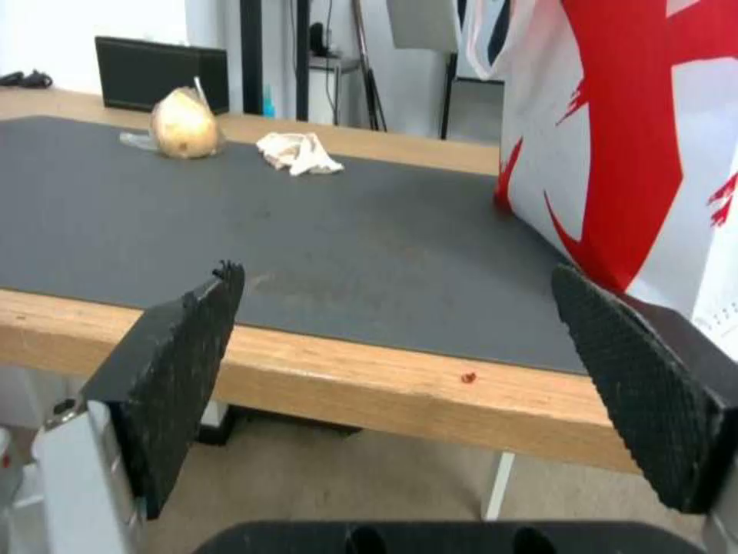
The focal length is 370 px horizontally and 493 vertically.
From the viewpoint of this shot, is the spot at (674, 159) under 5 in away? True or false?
False.
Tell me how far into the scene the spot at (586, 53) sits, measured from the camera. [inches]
It's roughly 9.9 in from the lens.
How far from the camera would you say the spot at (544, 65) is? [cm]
Depth: 29.6 cm.
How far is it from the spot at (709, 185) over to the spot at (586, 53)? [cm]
Roughly 9.7 cm.
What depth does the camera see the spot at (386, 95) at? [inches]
Somewhere near 105.4 in.
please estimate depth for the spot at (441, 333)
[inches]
Around 9.4 in.
